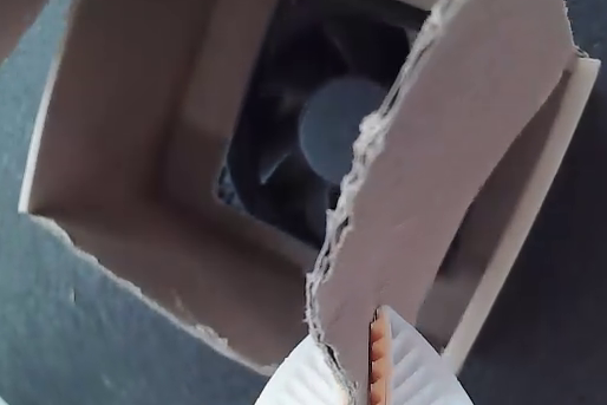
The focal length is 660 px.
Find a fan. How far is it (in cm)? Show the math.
Pixel: (330, 61)
Opposite edges: (257, 216), (352, 8)
Size in the image = √((352 − 257)² + (216 − 8)²) = 229 px
Physical size ≈ 8.6 cm
Depth = focal length × physical size / size in the image = 660 × 8.6 / 229 = 24.8 cm
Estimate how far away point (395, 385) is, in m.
0.125
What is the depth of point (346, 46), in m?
0.235
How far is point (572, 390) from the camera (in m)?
0.254
